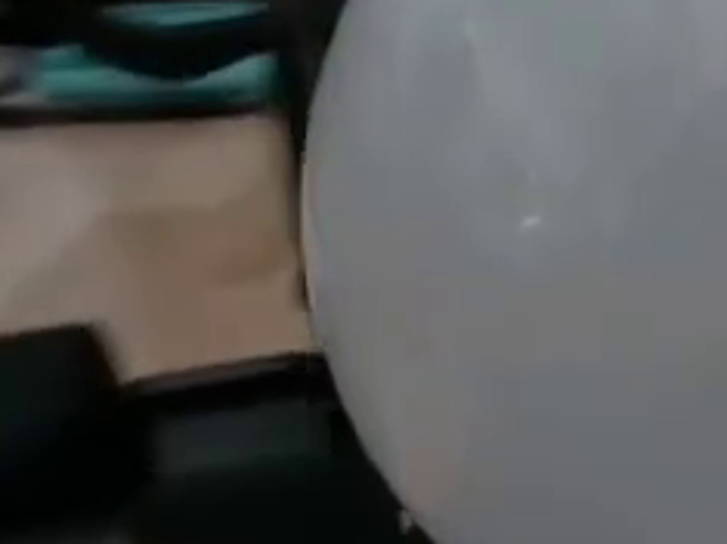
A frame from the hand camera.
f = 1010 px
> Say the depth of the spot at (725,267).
about 5.1 centimeters
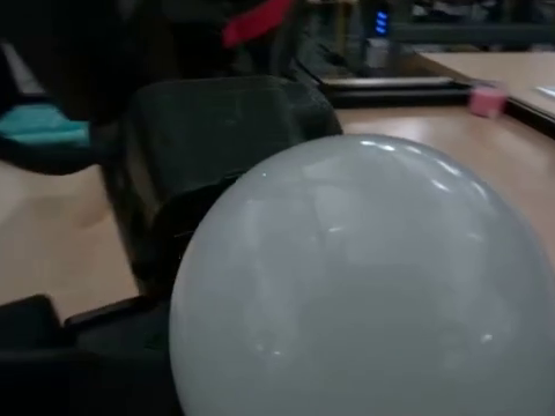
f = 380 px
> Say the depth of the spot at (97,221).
about 32.4 centimeters
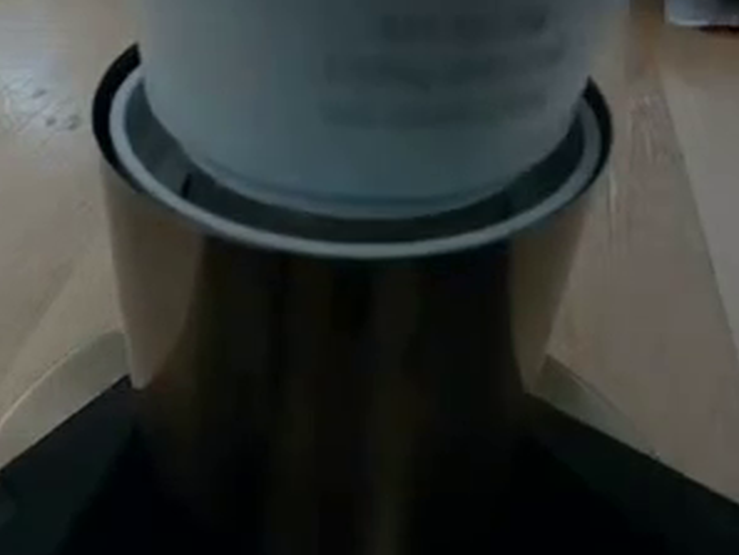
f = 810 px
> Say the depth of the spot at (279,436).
about 6.9 centimeters
